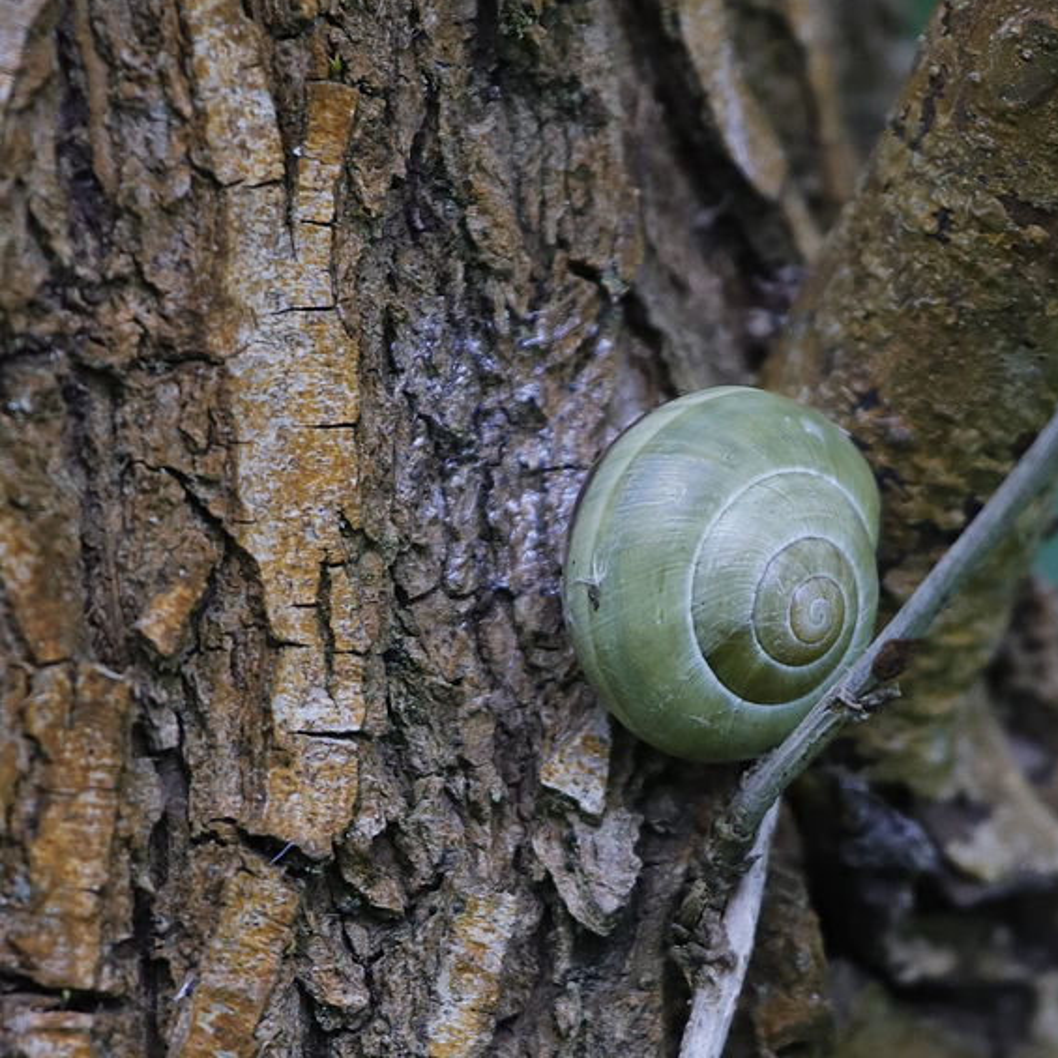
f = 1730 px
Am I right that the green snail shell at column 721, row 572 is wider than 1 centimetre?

Yes.

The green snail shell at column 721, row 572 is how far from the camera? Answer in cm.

9.7 centimetres.

